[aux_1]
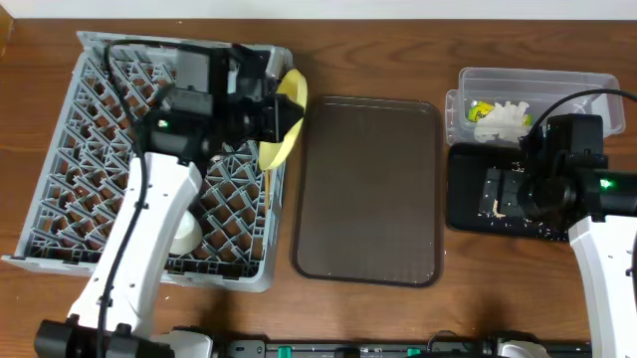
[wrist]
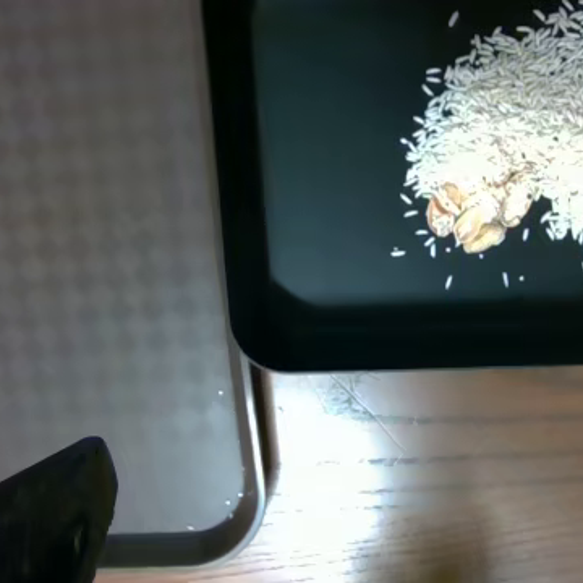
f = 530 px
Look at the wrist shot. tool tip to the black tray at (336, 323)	7.0 inches
